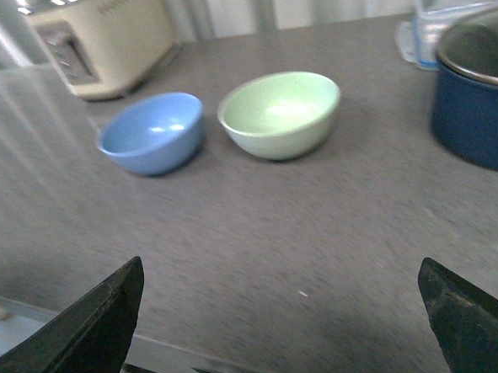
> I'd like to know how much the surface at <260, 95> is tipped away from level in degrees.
~72 deg
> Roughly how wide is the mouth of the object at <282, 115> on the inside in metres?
~0.125m
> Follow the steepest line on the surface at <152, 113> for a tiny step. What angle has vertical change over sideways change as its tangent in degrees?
~69 deg
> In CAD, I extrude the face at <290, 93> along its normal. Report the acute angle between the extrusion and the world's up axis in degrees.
~73 deg
